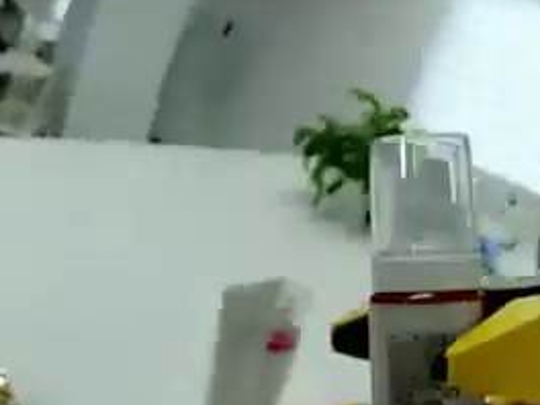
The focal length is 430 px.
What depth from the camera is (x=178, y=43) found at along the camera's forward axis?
3.938 m

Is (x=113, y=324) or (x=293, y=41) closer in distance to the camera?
(x=113, y=324)

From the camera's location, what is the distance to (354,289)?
798mm

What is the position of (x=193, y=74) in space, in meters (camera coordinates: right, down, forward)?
(-0.740, -1.130, 3.795)

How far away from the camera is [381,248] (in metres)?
0.104

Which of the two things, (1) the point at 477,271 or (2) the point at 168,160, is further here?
(2) the point at 168,160

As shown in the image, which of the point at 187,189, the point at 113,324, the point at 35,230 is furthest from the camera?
the point at 187,189

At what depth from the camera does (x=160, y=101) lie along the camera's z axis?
4087mm

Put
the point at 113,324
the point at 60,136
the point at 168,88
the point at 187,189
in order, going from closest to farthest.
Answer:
the point at 113,324 → the point at 187,189 → the point at 60,136 → the point at 168,88

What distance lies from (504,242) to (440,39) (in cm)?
158.0

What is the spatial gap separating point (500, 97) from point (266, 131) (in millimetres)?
1717

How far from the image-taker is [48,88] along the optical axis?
66.58 inches

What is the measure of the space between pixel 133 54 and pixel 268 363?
2.982 metres

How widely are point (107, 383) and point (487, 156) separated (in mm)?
2395

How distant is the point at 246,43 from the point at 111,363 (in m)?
3.297

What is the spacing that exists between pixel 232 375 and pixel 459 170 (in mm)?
276

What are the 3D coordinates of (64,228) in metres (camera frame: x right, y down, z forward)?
(-0.360, 0.041, 0.687)

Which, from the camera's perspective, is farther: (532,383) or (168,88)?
(168,88)

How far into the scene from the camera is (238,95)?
3453 mm

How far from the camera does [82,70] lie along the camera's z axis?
8.778ft

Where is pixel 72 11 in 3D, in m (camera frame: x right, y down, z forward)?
(-1.563, -1.355, 2.771)

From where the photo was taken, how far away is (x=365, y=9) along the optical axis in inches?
107.67

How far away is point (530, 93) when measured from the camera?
6.841ft
